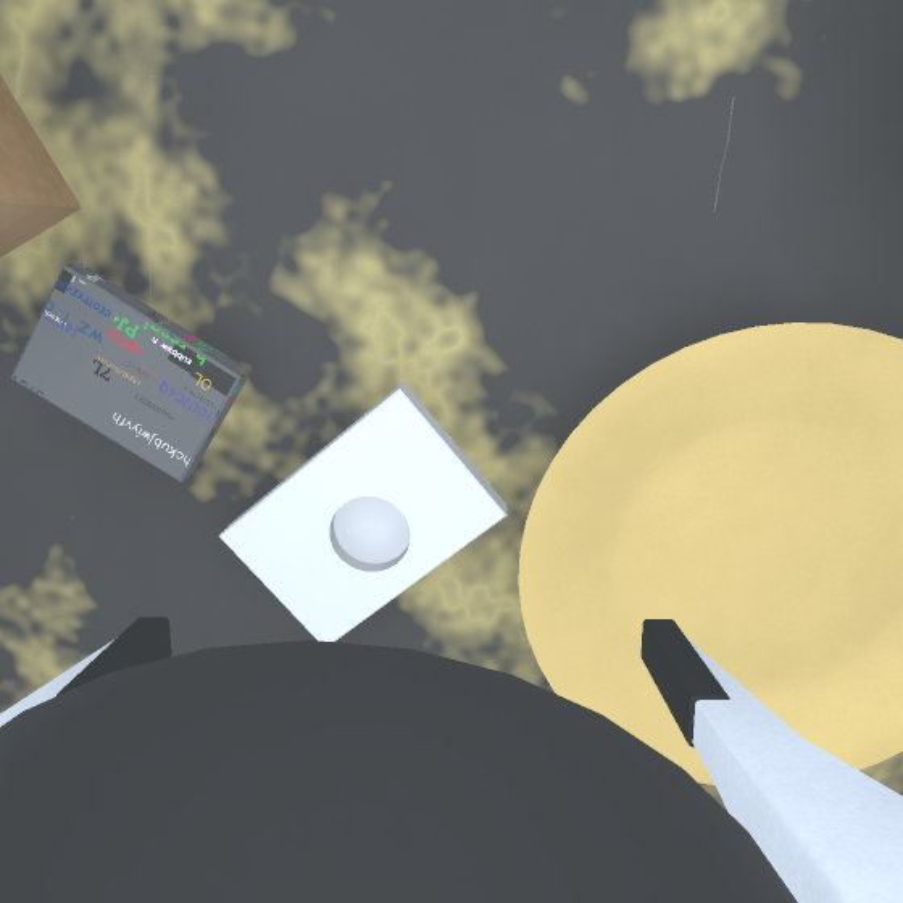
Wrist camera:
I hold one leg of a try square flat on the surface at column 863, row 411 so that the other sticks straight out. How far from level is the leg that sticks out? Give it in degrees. 69
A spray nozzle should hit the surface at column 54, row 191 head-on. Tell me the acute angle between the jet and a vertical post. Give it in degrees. 90
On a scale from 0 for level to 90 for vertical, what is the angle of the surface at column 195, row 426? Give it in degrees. 0
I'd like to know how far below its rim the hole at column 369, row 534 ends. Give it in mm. 5
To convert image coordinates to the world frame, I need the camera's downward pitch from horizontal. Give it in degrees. 73
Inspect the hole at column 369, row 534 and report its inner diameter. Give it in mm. 23
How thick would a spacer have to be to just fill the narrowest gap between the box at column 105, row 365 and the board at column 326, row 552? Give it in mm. 18
